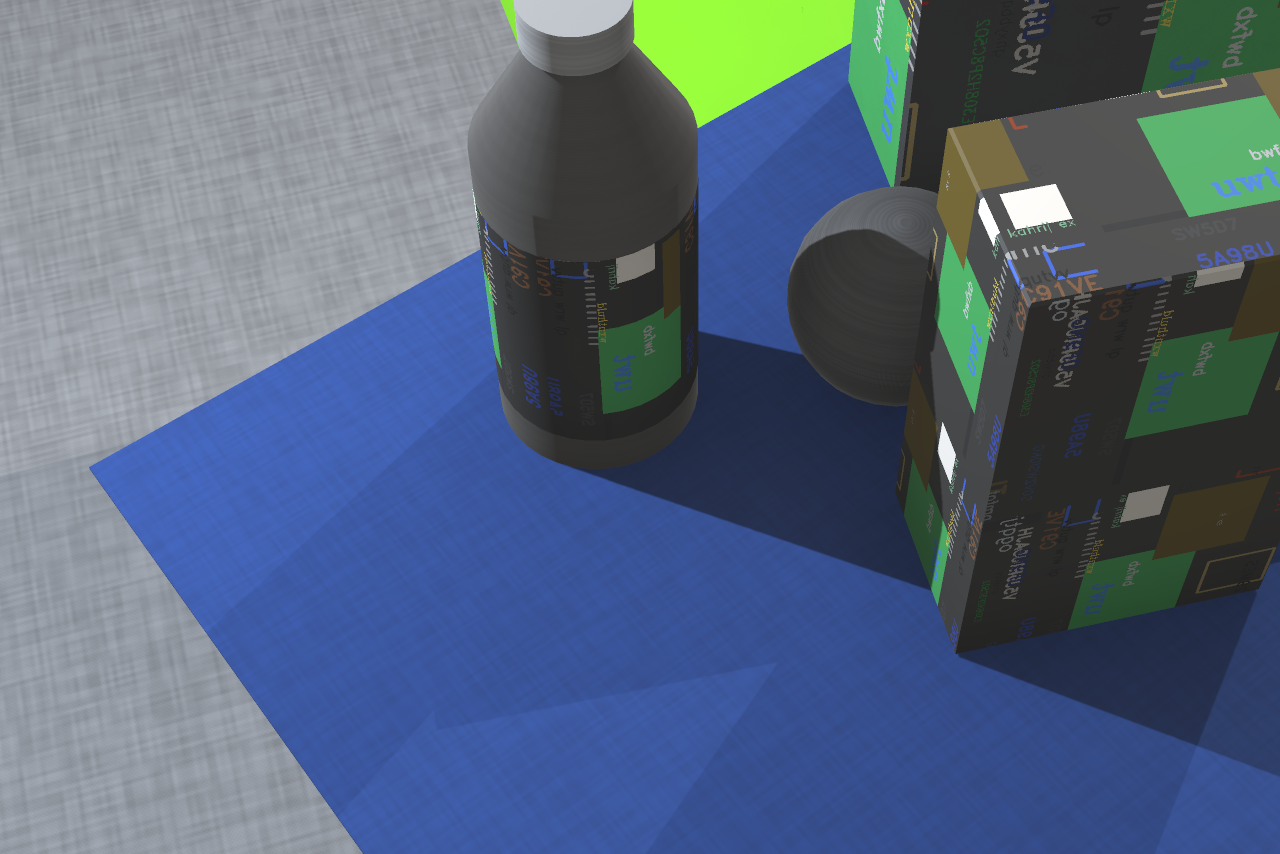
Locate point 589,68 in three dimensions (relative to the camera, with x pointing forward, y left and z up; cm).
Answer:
(49.0, 1.3, 9.0)

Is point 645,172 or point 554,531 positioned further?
point 554,531

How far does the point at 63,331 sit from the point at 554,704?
1037mm

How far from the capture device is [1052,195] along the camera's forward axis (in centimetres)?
45.4

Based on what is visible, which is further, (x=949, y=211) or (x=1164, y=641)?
(x=1164, y=641)

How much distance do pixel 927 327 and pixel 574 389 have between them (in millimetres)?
108

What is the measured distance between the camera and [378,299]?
1.502m

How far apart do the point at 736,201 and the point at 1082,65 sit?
4.81 inches

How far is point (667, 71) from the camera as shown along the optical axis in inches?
27.80

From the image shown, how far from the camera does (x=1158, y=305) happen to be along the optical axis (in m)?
0.445

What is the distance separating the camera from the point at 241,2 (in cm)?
170.7

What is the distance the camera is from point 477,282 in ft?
2.123

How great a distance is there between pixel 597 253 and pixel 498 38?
1.192 meters

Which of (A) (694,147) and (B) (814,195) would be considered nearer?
(A) (694,147)

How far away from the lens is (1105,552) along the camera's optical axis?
20.92 inches

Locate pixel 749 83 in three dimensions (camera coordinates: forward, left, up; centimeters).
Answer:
(70.1, -3.9, 12.3)

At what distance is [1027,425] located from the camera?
47.2cm
